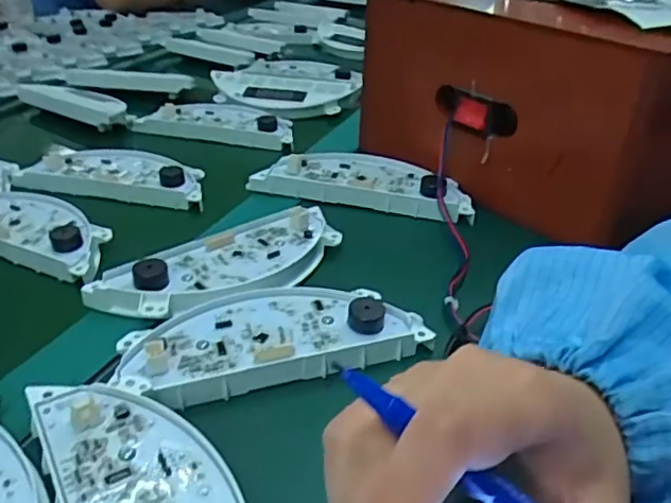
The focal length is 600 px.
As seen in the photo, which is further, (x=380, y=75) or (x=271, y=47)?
(x=271, y=47)

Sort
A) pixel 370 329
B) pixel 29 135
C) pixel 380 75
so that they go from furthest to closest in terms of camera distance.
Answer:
pixel 29 135 > pixel 380 75 > pixel 370 329

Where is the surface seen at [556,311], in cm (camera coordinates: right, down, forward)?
(10.1, 2.7, 27.7)

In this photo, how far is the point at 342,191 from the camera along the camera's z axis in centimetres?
49.6

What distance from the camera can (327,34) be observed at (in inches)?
38.82

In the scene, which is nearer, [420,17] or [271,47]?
[420,17]

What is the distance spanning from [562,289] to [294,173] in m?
0.279

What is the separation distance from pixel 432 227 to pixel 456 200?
0.029 meters

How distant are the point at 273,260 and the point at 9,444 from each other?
18.5 centimetres

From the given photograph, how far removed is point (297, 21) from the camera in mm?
1085

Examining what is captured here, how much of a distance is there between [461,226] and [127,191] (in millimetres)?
285

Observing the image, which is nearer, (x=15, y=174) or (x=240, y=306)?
(x=240, y=306)

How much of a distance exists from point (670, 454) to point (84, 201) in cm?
48.9

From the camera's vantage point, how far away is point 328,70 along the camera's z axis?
826 millimetres

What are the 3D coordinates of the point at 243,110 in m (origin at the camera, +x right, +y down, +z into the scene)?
(-0.105, -0.161, 0.690)

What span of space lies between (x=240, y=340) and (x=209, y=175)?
1.298ft

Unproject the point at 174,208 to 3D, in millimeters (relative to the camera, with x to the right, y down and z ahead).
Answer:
(-138, -37, 517)

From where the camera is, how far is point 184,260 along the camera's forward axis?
0.399m

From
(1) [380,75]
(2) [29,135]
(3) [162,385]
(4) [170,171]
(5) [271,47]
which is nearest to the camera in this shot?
(3) [162,385]

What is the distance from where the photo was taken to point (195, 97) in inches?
29.13

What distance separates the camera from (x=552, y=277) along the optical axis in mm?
293

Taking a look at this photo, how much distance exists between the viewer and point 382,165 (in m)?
0.532

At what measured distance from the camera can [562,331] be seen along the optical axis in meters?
0.263
